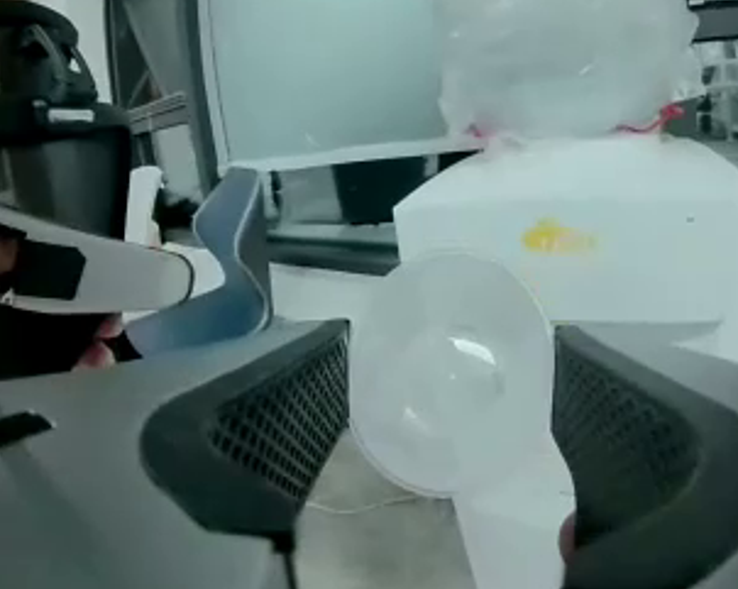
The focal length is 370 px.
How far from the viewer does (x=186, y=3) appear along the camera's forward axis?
1191 millimetres

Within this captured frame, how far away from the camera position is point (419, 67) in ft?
2.954

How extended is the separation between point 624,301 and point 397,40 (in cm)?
98.8

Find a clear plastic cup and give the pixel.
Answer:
[443, 375]

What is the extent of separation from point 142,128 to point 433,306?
235.4 cm

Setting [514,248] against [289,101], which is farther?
[289,101]

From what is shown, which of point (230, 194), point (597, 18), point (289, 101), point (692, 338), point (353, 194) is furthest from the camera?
point (353, 194)

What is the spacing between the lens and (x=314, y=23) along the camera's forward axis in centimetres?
100.7

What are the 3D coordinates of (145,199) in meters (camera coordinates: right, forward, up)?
(-0.770, 1.199, 0.268)

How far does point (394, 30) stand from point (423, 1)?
5.01 inches

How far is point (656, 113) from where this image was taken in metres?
0.247

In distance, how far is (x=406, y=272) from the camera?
0.361ft

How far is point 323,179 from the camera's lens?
67.95 inches

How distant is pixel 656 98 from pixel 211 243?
43.03 inches

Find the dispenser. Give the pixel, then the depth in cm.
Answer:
[604, 233], 22.6 cm

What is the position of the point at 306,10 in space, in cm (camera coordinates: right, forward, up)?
(-25.9, 99.8, 90.4)

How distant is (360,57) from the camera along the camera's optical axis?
3.228ft

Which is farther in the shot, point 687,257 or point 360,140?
point 360,140

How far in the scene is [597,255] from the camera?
23.6 cm
